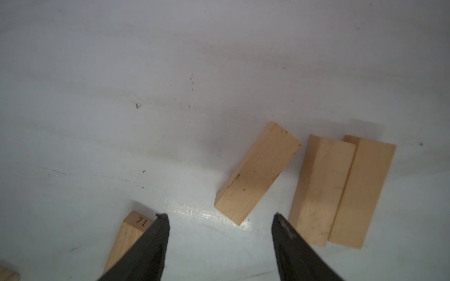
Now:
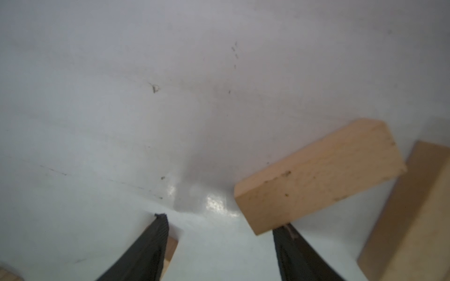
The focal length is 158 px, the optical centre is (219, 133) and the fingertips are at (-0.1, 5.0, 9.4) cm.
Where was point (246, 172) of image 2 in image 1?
[205, 164]
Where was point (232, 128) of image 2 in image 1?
[193, 132]
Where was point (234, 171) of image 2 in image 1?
[196, 162]
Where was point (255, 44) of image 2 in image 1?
[204, 75]
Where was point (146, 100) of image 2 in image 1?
[130, 114]
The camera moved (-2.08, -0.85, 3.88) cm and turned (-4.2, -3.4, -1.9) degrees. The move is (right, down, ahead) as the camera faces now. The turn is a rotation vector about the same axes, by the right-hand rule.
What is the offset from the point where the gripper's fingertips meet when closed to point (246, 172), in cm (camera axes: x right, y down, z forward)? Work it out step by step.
Match in image 1: (205, 164)
Lens distortion: small
With the camera's turn undone = (205, 164) rotated by (4.2, 3.4, 1.9) degrees = (214, 152)
Disparity in x = 214 - 246 = -32 px
Pixels from centre = 214 - 219 = -5 px
Depth = (focal length * move right - pixels from centre * move ahead) / disparity = (158 * (-2.08) - (-5) * 3.88) / (-32) = (-328.64 - (-19.4)) / (-32) = -309.24 / (-32) = 9.7 cm
Right of the camera = (x - centre x) * depth / focal length = (246 - 219) * 9.7 / 158 = 1.7 cm
Down from the camera = (y - centre y) * depth / focal length = (172 - 133) * 9.7 / 158 = 2.4 cm
Offset = (right, down, depth) - fingertips = (1.7, 2.4, 9.7) - (-0.1, 5.0, 9.4) = (1.8, -2.6, 0.3) cm
Between the fingers? no
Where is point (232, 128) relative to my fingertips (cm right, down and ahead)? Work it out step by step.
Match in image 1: (193, 132)
Lens distortion: small
With the camera's turn undone = (193, 132) rotated by (4.2, 3.4, 1.9) degrees = (203, 120)
Disparity in x = 203 - 232 = -29 px
Pixels from centre = 203 - 219 = -16 px
Depth = (focal length * move right - pixels from centre * move ahead) / disparity = (158 * (-2.08) - (-16) * 3.88) / (-29) = (-328.64 - (-62.08)) / (-29) = -266.56 / (-29) = 9.2 cm
Right of the camera = (x - centre x) * depth / focal length = (232 - 219) * 9.2 / 158 = 0.8 cm
Down from the camera = (y - centre y) * depth / focal length = (128 - 133) * 9.2 / 158 = -0.3 cm
Offset = (right, down, depth) - fingertips = (0.8, -0.3, 9.2) - (-0.1, 5.0, 9.4) = (0.9, -5.3, -0.2) cm
Between the fingers? no
